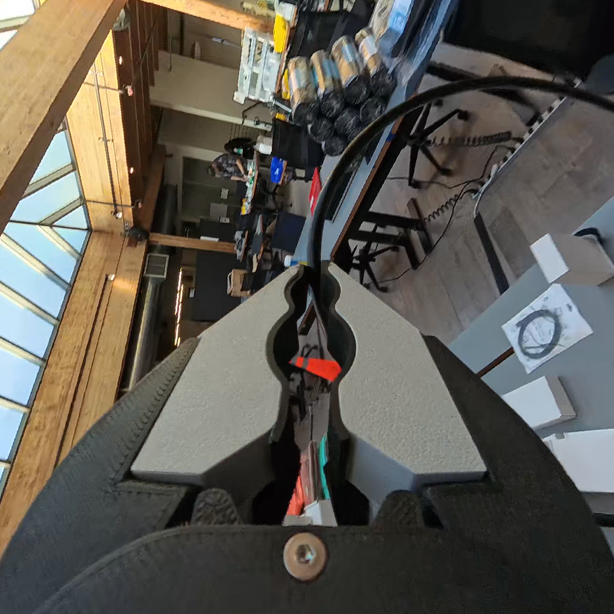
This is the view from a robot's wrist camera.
**Question:** Which of the point at [279, 375] and the point at [476, 168] is the camera farther from?
**Answer:** the point at [476, 168]

**Question:** I need to know which of the point at [274, 447] and the point at [314, 273] is farther from the camera.
**Answer:** the point at [314, 273]

**Question:** Which is nearer in depth, the point at [106, 434] or the point at [441, 259]?
**Answer:** the point at [106, 434]

**Question:** What's the distance between the point at [412, 274] and the point at [106, 434], in millimeters?
**Answer:** 3032 millimeters

